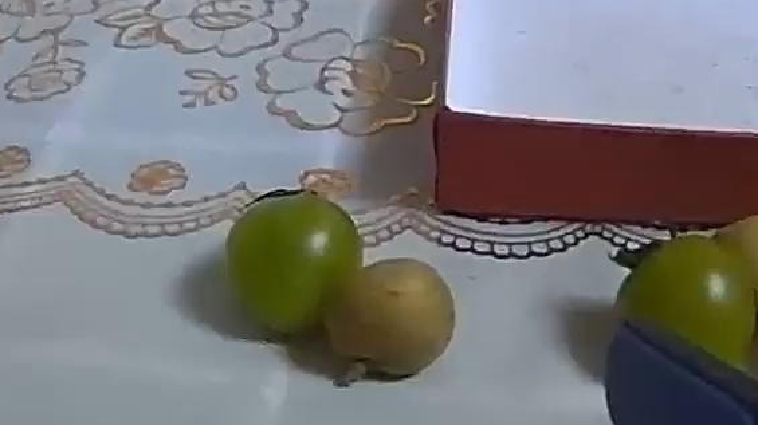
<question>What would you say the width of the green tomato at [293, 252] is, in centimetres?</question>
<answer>3.0 cm</answer>
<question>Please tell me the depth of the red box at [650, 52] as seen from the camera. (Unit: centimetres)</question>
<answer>35.0 cm</answer>
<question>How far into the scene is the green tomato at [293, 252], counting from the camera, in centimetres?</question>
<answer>23.7 cm</answer>
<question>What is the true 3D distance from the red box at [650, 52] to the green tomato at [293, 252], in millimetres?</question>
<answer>182 mm</answer>
